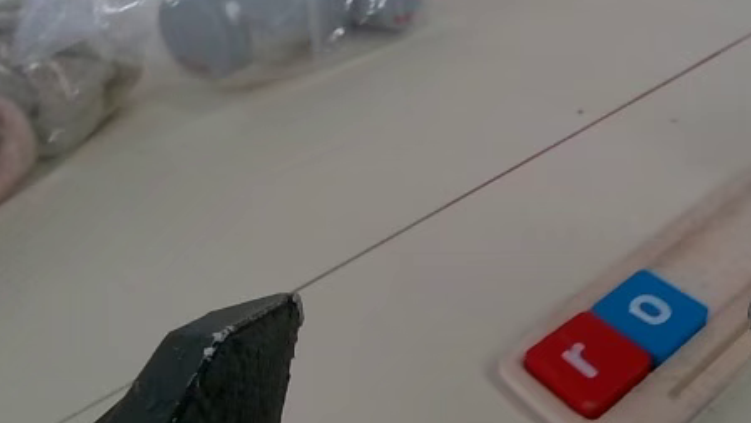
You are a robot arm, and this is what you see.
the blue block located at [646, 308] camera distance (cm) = 22.6
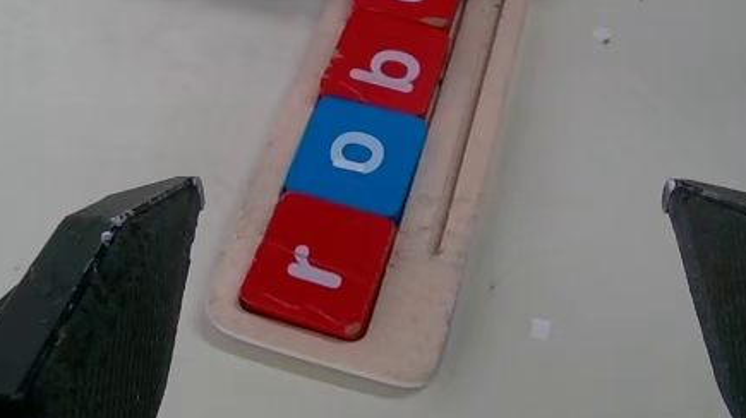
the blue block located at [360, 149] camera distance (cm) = 17.7
